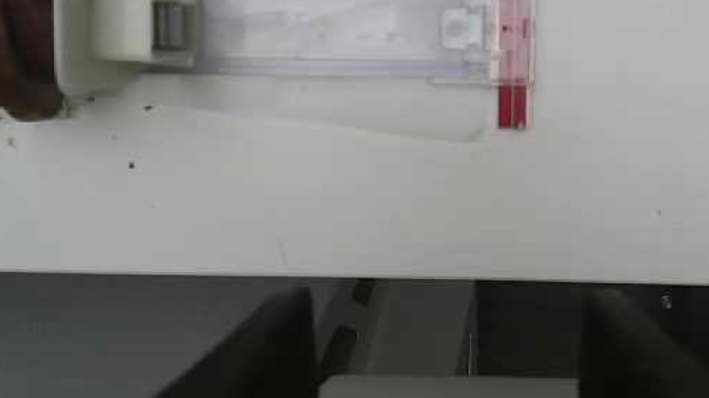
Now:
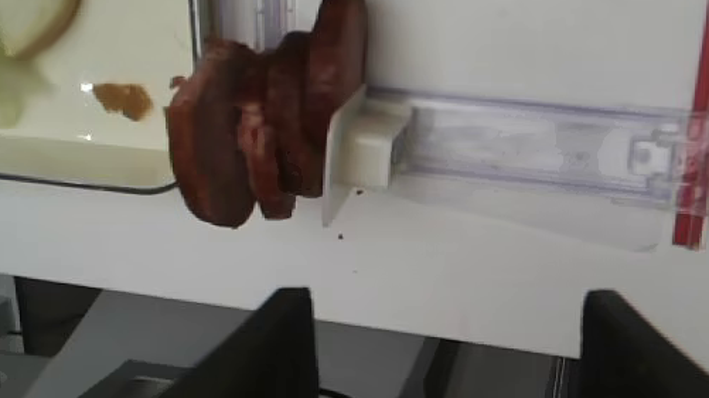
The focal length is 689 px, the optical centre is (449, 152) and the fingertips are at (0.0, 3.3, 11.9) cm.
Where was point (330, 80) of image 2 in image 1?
out of view
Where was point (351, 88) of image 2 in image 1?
out of view
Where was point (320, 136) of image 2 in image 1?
out of view
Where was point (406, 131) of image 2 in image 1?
[188, 13]
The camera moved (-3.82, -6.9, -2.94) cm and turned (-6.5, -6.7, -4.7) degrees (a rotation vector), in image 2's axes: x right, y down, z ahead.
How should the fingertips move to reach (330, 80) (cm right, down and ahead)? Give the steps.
In image 1: out of view, so can't triangulate
Depth by eye ≈ 21.8 cm
Right of the camera = (x − centre x) × depth ÷ focal length = (330 − 449) × 21.8 ÷ 689 = -3.8 cm
Down from the camera = (y − centre y) × depth ÷ focal length = (80 − 152) × 21.8 ÷ 689 = -2.3 cm
Offset = (right, down, depth) − fingertips = (-3.8, -2.3, 21.8) − (0.0, 3.3, 11.9) = (-3.8, -5.6, 9.9) cm
Would closing now pinch that exact spot? no
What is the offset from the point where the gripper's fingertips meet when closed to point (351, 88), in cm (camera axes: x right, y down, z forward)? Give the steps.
In image 1: out of view, so can't triangulate
Depth by eye ≈ 23.9 cm
Right of the camera = (x − centre x) × depth ÷ focal length = (351 − 449) × 23.9 ÷ 689 = -3.4 cm
Down from the camera = (y − centre y) × depth ÷ focal length = (88 − 152) × 23.9 ÷ 689 = -2.2 cm
Offset = (right, down, depth) − fingertips = (-3.4, -2.2, 23.9) − (0.0, 3.3, 11.9) = (-3.4, -5.5, 12.0) cm
Would closing now pinch that exact spot? no
